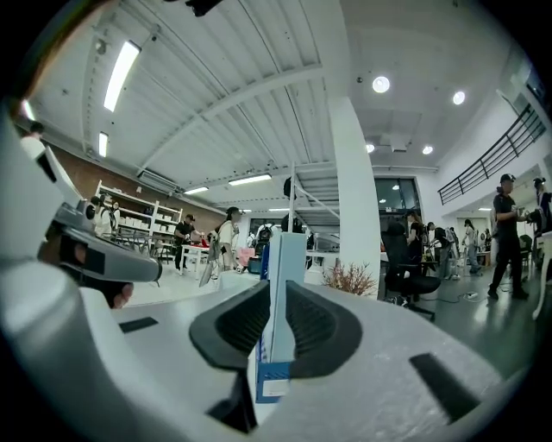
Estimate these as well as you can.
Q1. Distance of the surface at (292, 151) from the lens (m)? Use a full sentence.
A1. The depth at the surface at (292, 151) is 2.51 metres.

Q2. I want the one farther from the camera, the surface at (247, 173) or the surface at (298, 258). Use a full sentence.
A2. Of the surface at (247, 173) and the surface at (298, 258), the more remote from the camera is the surface at (247, 173).

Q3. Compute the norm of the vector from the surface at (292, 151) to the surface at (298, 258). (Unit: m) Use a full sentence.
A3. The distance separating the surface at (292, 151) and the surface at (298, 258) is roughly 2.74 metres.

